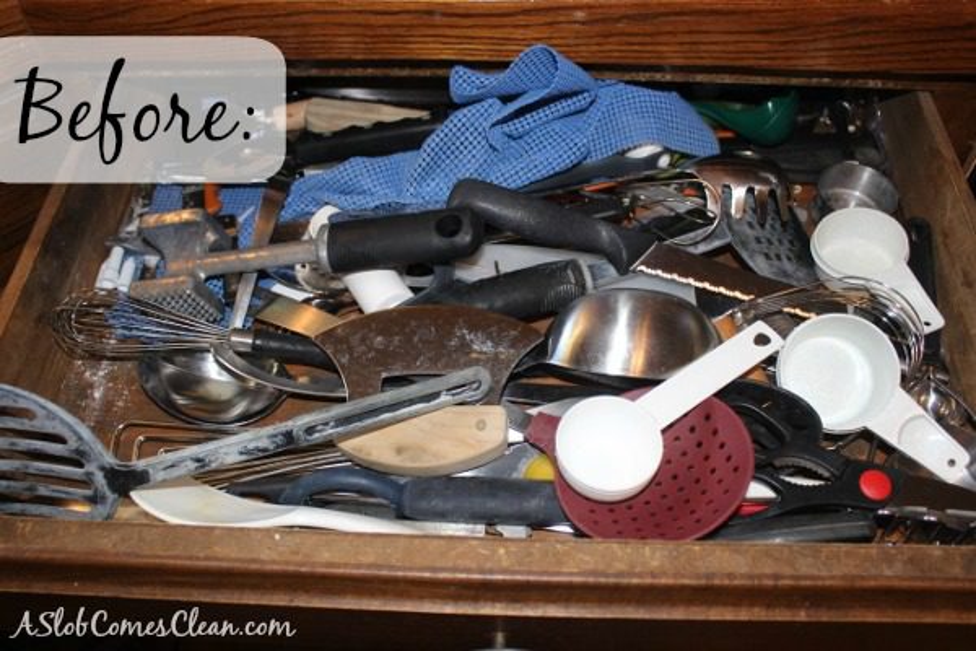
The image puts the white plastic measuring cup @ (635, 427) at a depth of 82.7 centimetres.
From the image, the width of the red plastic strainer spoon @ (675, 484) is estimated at 11.5 centimetres.
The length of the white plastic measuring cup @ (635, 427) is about 14.7 centimetres.
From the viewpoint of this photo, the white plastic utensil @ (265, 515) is 82.0 centimetres away.
